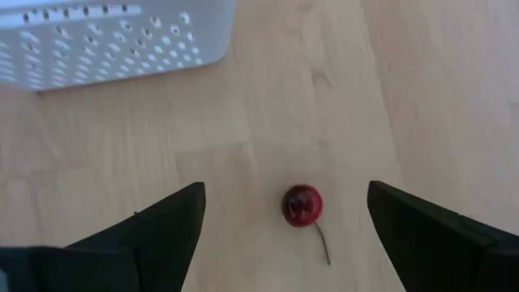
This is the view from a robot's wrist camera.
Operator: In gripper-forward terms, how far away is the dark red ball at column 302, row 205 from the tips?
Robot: 3 centimeters.
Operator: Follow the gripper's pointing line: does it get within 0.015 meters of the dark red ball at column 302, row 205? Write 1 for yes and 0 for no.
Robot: 0
